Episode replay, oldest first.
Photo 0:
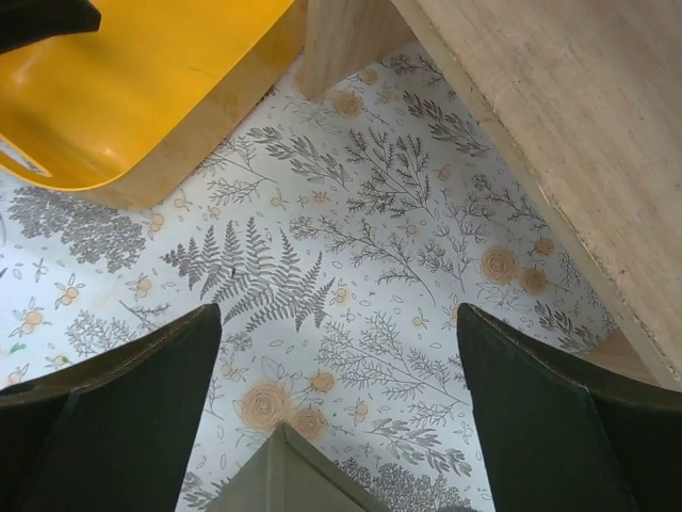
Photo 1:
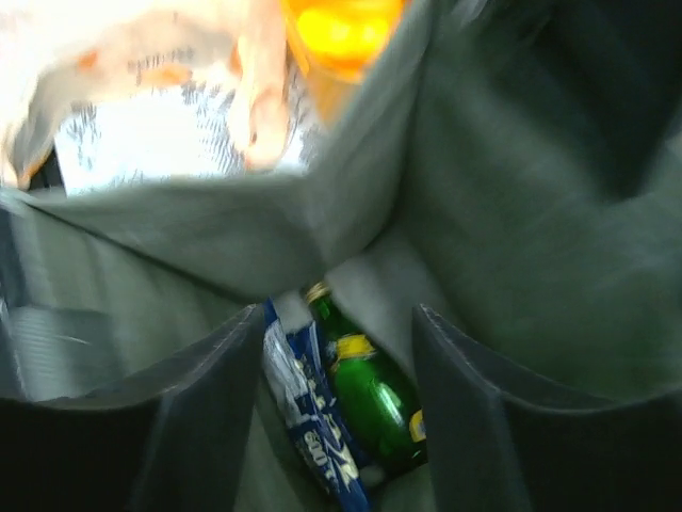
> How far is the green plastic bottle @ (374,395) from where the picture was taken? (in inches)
14.1 inches.
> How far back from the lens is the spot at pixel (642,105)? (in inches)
5.3 inches.
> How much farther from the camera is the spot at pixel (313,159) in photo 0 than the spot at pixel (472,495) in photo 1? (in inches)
12.9 inches.
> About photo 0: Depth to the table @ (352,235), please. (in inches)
15.9 inches.
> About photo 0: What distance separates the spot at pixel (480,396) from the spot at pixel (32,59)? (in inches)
18.2 inches.
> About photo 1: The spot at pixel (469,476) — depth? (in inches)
3.2 inches.
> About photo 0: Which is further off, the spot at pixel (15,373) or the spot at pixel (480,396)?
The spot at pixel (15,373).
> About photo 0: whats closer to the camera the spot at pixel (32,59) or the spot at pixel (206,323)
The spot at pixel (206,323).
